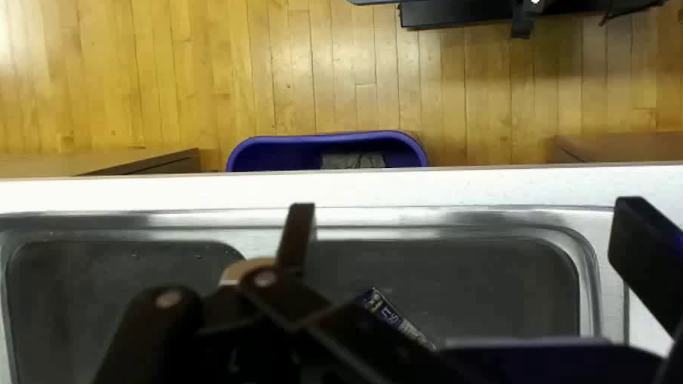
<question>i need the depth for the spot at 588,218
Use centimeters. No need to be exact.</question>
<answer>~58 cm</answer>
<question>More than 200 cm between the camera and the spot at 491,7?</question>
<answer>No</answer>
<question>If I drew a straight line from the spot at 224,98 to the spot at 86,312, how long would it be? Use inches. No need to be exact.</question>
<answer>~32 in</answer>
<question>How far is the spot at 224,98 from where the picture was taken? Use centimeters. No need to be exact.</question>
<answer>~156 cm</answer>
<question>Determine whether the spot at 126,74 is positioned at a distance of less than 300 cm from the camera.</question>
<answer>Yes</answer>
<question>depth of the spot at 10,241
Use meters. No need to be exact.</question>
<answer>~0.76 m</answer>
